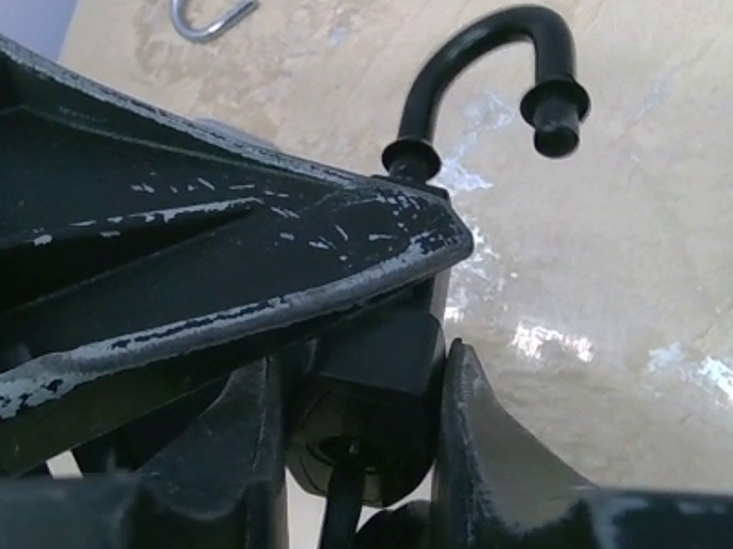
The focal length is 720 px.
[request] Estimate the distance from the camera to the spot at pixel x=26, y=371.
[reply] 8.4 centimetres
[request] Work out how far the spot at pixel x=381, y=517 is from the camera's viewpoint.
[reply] 12.5 centimetres
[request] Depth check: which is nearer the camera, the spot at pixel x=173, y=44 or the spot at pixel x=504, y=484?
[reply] The spot at pixel x=504, y=484
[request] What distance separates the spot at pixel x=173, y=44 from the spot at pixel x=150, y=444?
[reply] 39.6 centimetres
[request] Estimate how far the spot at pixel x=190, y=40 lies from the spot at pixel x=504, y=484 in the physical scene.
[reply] 46.3 centimetres
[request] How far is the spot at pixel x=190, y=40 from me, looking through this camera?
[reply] 48.2 centimetres
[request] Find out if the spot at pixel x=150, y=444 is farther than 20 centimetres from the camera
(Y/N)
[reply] N
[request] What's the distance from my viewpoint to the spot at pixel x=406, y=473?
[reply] 12.5 centimetres
